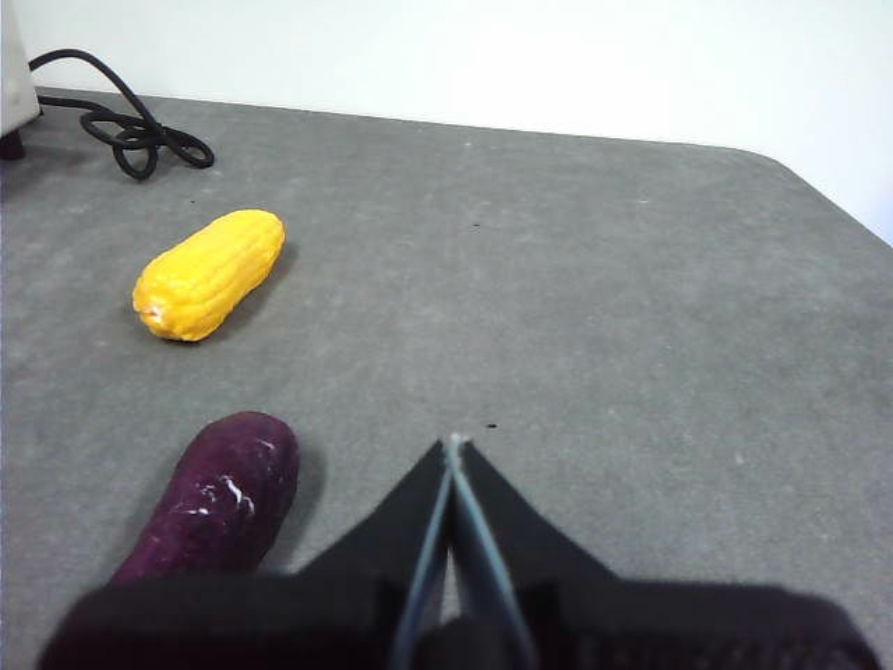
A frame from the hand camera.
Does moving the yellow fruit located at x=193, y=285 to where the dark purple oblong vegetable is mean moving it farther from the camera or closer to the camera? Closer.
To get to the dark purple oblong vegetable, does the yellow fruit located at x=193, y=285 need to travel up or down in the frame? Down.
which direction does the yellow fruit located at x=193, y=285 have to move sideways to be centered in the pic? Right.
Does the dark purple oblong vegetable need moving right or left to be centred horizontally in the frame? Right.
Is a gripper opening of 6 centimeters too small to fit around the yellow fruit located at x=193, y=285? Nope.
